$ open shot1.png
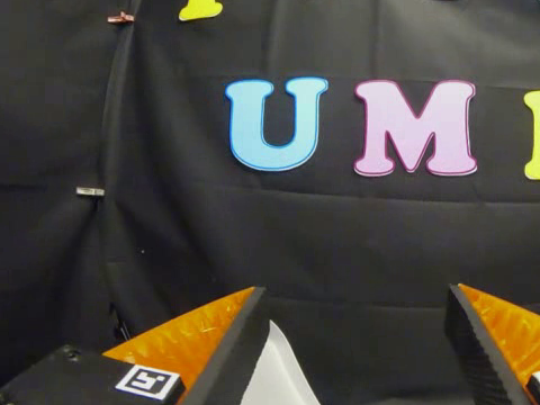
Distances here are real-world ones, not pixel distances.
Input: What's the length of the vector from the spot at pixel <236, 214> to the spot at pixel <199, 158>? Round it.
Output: about 9 inches
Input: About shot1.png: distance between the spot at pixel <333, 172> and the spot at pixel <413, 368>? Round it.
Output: about 29 inches
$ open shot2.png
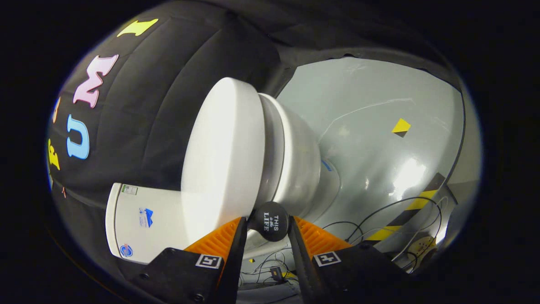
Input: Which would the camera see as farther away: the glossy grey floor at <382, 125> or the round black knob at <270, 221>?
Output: the glossy grey floor
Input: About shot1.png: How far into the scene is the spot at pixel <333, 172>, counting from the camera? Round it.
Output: about 40 inches
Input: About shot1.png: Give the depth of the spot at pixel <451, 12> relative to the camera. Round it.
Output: about 36 inches
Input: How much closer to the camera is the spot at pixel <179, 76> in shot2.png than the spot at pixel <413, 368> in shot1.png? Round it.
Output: 18 inches
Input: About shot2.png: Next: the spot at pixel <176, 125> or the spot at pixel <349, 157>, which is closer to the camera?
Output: the spot at pixel <349, 157>
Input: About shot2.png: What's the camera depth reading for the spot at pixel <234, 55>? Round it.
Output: about 22 inches
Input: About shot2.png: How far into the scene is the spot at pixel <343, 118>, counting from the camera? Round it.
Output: about 19 inches
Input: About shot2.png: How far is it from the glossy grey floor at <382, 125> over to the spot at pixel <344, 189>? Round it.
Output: about 10 inches
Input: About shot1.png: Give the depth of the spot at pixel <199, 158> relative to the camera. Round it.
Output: about 45 inches
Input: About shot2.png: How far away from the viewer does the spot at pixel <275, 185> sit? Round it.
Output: about 6 inches
